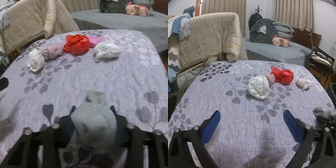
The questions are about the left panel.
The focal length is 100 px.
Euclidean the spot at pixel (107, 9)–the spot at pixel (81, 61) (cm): 142.0
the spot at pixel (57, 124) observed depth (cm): 8.4
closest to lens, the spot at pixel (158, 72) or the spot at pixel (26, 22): spot at pixel (158, 72)
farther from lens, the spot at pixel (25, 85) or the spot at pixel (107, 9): spot at pixel (107, 9)
